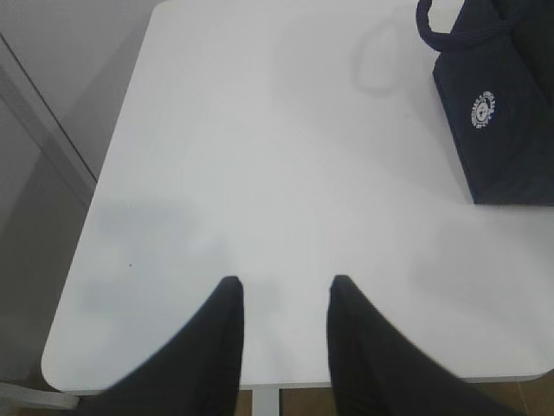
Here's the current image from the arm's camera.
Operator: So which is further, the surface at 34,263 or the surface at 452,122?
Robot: It's the surface at 34,263.
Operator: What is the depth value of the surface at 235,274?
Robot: Its depth is about 13.7 in.
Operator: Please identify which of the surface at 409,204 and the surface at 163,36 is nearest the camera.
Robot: It's the surface at 409,204.
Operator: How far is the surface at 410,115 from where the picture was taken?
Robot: Depth: 17.7 in.
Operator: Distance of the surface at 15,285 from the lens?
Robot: Depth: 27.8 in.
